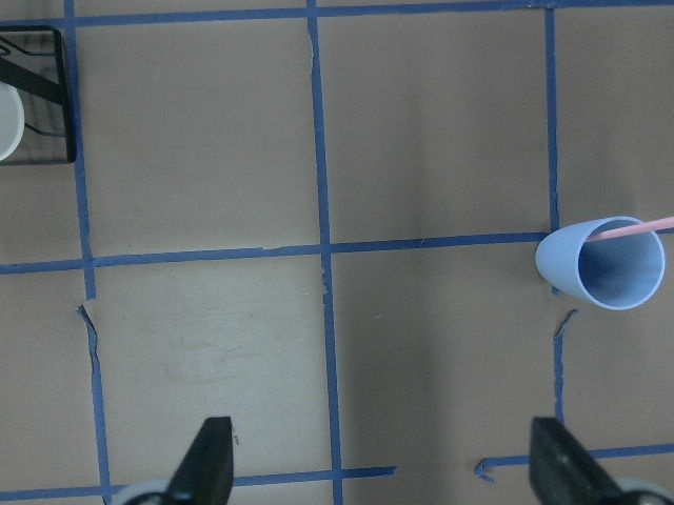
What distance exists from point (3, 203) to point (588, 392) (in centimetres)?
63.5

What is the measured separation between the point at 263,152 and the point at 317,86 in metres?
0.085

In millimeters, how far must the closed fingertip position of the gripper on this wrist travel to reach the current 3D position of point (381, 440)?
383

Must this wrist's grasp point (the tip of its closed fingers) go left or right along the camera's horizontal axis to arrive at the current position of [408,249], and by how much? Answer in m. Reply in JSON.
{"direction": "right", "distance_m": 0.058}

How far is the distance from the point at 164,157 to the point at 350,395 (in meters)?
0.309

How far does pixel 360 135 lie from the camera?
498mm

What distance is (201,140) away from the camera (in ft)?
1.616

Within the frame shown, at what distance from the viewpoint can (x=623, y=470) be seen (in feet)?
1.728

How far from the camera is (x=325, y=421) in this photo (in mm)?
512

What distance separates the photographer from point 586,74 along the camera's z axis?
50.3 cm

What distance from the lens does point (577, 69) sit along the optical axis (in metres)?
0.502

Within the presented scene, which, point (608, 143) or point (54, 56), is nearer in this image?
point (54, 56)

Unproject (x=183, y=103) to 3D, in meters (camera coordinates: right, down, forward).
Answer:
(-0.157, -0.152, 0.490)

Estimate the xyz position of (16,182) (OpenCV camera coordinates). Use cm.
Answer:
(-32.4, -7.2, 48.8)

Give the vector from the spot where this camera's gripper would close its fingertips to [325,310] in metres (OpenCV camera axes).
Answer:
(-0.027, 0.001, 0.346)

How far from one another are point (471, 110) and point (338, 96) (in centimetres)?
13.7

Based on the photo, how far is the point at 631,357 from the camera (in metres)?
0.521

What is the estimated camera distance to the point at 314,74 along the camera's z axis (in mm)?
493

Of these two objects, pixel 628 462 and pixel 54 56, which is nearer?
pixel 54 56

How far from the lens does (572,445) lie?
0.126 metres

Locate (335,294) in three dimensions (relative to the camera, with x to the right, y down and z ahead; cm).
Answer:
(-0.5, 4.1, 50.6)

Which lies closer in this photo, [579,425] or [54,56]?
[54,56]

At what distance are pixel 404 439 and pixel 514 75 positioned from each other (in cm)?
39.6

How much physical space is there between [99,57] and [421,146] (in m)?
0.334

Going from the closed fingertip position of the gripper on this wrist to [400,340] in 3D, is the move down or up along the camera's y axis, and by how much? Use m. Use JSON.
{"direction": "down", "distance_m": 0.033}
